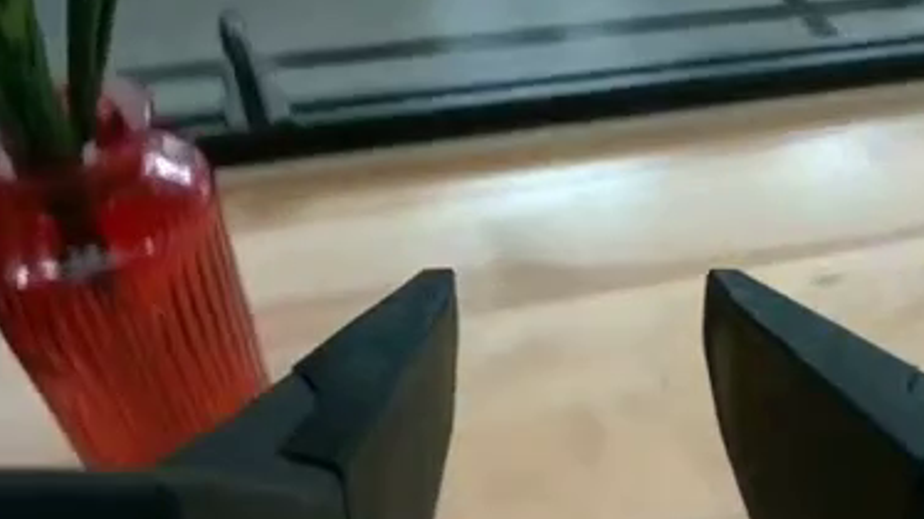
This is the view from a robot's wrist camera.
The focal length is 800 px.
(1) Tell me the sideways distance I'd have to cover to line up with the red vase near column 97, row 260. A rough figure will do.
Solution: left: 9 centimetres
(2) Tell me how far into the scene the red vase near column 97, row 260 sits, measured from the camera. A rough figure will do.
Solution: approximately 16 centimetres
